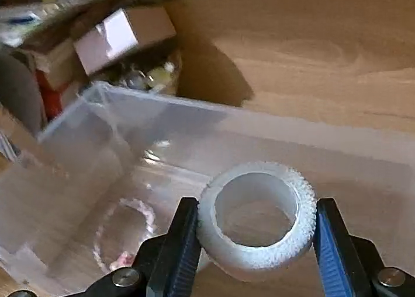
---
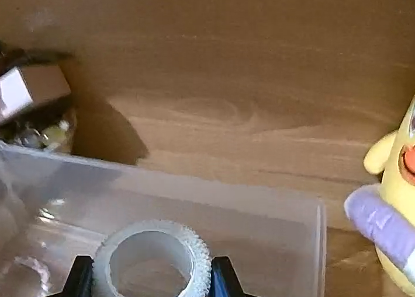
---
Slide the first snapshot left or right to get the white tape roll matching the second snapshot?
Left.

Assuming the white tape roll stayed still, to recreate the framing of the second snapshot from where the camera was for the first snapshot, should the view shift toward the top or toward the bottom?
Toward the top.

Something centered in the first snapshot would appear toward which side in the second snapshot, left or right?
Left.

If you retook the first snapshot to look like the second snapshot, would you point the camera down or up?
Up.

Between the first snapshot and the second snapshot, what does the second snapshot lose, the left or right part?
Left.

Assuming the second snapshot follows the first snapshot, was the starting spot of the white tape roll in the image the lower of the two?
No.

